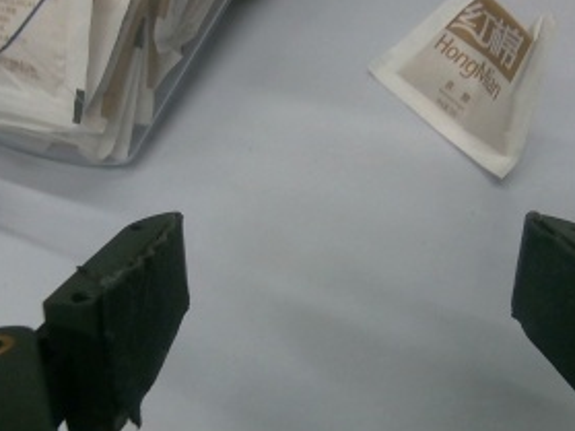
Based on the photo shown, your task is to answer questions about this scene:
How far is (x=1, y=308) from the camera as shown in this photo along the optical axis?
14.5cm

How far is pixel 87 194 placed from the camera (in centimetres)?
16.2

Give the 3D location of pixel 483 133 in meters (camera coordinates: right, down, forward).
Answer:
(0.065, -0.027, 0.144)

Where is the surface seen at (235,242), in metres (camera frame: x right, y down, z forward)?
(-0.016, 0.008, 0.143)

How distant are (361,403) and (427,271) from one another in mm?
41

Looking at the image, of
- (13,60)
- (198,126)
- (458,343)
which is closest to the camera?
(458,343)

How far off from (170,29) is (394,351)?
128 millimetres

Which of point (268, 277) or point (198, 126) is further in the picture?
point (198, 126)

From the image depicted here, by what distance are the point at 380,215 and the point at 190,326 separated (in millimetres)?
66

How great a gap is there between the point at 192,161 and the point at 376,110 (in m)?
0.069

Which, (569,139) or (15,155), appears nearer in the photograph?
(569,139)

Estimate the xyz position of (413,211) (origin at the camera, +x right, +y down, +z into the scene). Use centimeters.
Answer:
(4.0, -0.1, 13.9)

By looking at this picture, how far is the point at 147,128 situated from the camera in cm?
16.3

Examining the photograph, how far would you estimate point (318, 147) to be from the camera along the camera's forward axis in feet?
0.515

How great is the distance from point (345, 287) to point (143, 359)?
69mm

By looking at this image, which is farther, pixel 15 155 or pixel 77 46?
pixel 15 155

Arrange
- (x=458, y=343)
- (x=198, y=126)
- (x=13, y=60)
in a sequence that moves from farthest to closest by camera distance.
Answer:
(x=198, y=126)
(x=13, y=60)
(x=458, y=343)

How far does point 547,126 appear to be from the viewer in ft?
0.484

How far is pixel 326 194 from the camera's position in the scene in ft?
0.482

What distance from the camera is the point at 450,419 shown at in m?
0.110

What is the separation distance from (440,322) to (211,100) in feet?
0.383

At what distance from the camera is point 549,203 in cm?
13.4

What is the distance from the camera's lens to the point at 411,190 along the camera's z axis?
0.143 meters
